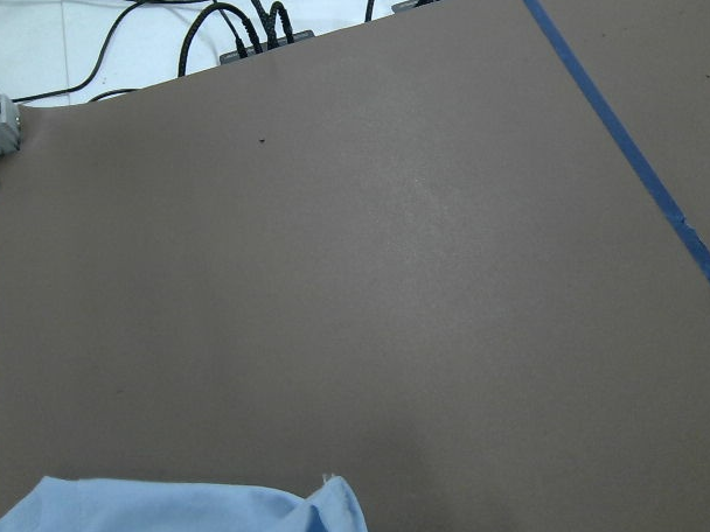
Looking at this photo, what's the depth of the surface at (234,144) (mm)?

359 mm.

From this vantage point, how far off is the surface at (516,399) (mm)?

272 mm.

I'm trying to figure out if the surface at (338,478) or the surface at (515,139) is closer to the camera. Which?

The surface at (338,478).

Please tell me the depth of the surface at (279,373) as seen from the camera. Give it in mm.

289 mm.

How far off is the surface at (364,406) from whoever took this picture (mm)?

278 mm.

Checking: how far is the surface at (396,474) from my camera right now (mm)?

262 mm.

